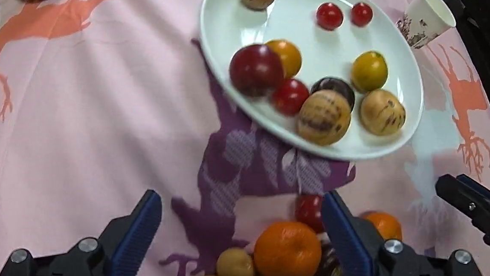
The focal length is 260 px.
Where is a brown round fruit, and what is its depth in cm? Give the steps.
Location: (324, 117)
Edges: (312, 142), (337, 93)
Apparent span = √((337 - 312)² + (142 - 93)²) = 55 px
Physical span ≈ 4.1 cm
Depth = focal length × physical span / apparent span = 260 × 4.1 / 55 = 19.4 cm
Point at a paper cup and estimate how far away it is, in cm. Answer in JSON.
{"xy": [428, 17], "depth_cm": 25.6}
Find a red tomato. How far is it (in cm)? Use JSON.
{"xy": [329, 15], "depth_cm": 26.8}
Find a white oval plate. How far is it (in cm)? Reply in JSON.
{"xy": [229, 27], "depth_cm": 25.1}
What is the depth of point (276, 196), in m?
0.199
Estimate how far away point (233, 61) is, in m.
0.184
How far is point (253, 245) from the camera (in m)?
0.181
